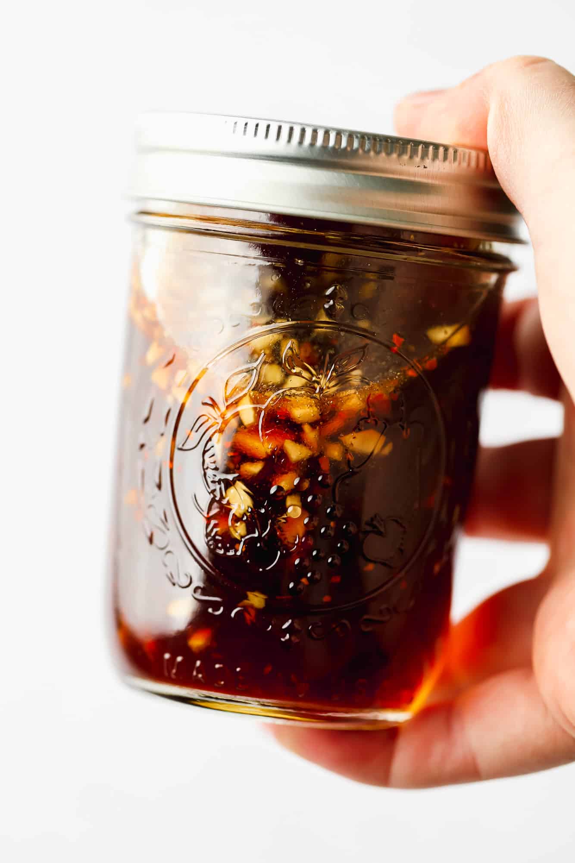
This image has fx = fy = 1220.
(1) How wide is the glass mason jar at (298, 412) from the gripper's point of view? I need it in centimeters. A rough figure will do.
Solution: about 6 cm
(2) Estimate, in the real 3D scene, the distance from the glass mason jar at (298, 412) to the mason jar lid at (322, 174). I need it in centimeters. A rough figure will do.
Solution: about 4 cm
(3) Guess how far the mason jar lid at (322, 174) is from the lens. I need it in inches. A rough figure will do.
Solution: about 8 in
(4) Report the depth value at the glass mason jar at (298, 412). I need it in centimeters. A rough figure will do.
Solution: about 21 cm
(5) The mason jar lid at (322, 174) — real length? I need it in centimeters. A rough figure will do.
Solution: about 6 cm
